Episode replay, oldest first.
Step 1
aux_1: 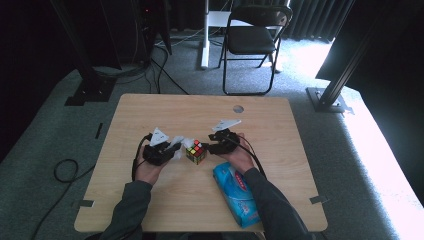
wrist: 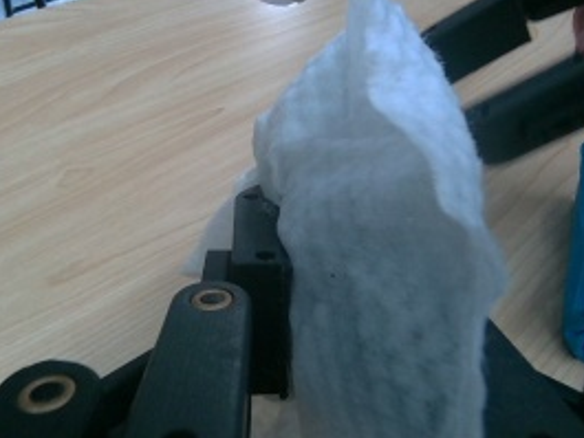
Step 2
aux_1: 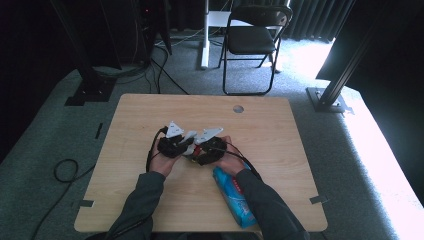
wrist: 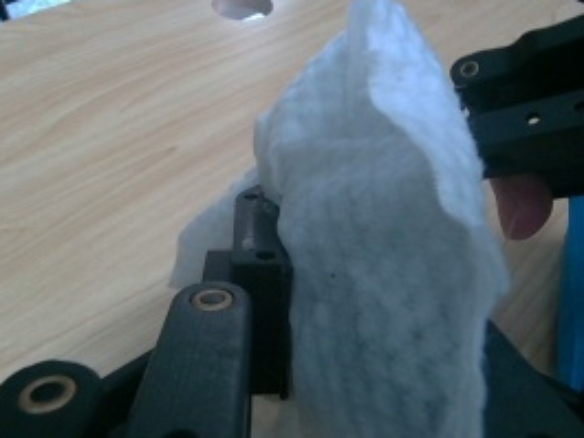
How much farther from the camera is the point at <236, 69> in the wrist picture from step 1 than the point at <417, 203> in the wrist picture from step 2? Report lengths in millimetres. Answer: 275
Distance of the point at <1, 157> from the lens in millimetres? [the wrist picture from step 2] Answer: 252
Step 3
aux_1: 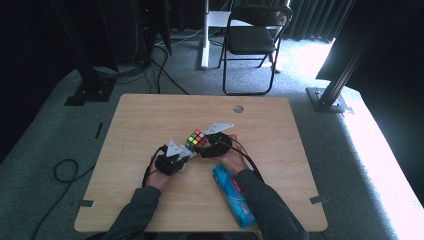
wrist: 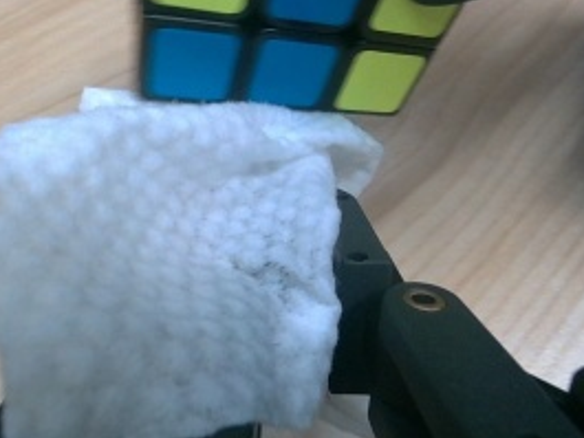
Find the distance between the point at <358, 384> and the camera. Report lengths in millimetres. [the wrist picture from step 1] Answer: 69
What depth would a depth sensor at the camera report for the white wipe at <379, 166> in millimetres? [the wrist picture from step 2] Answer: 67
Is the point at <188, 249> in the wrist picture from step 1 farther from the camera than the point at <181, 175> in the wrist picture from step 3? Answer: yes
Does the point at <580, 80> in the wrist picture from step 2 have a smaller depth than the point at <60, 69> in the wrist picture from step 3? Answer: yes
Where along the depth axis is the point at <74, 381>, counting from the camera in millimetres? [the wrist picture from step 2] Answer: 60
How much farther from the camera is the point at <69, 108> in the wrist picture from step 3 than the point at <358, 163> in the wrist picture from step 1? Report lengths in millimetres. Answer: 91
